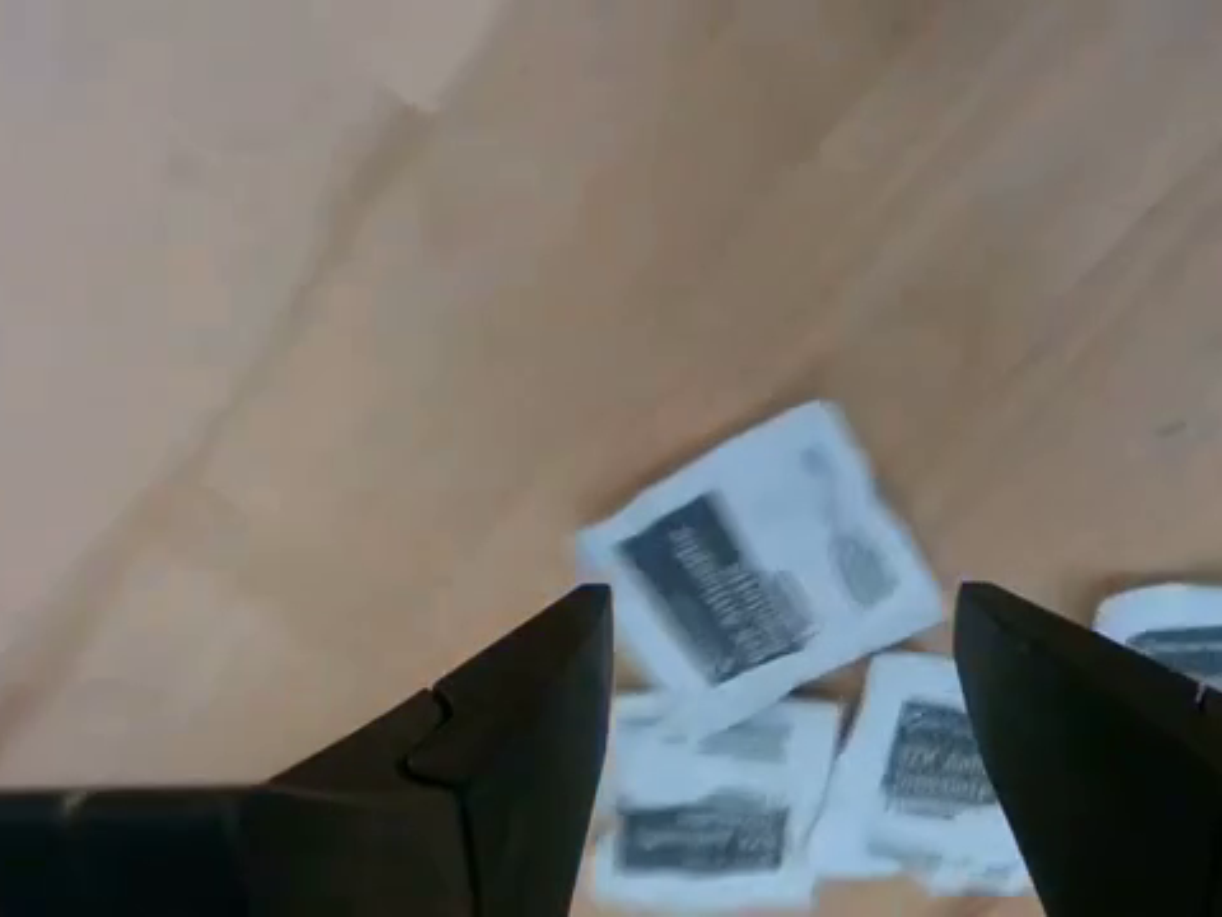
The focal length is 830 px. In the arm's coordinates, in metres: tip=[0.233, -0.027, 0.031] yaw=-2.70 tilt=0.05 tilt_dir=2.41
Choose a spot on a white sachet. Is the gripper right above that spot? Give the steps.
White sachet: pixel (757, 559)
Where the gripper would land: (760, 503)
Offset right in the image ≈ 0.000 m
Offset up in the image ≈ -0.011 m
Image right, in the arm's axes = (cos(yaw), sin(yaw)) = (cos(-2.70), sin(-2.70)) = (-0.904, -0.427)
Image up, in the arm's axes = (-sin(yaw), cos(yaw)) = (0.427, -0.904)
Move = offset right × image right + offset up × image up = 0.000 × (-0.904, -0.427) + (-0.011) × (0.427, -0.904) = (-0.005, 0.010) m
New position = tip + move = (0.233, -0.027) + (-0.005, 0.010) = (0.228, -0.017) m
Length of the move = √((-0.005)² + 0.010²) = 0.011 m
Lined up (within 0.02 m)? 0.011 < 0.02, so yes
